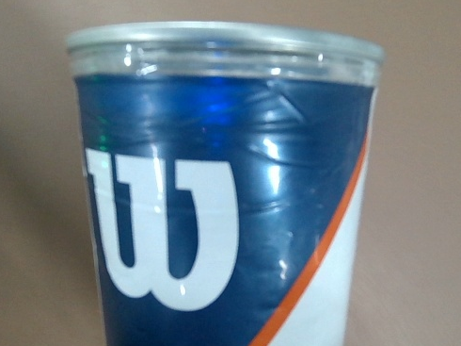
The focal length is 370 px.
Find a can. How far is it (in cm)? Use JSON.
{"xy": [226, 130], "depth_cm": 7.2}
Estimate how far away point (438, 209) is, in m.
0.355
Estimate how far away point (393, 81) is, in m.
0.342
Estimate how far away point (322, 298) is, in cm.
9.0
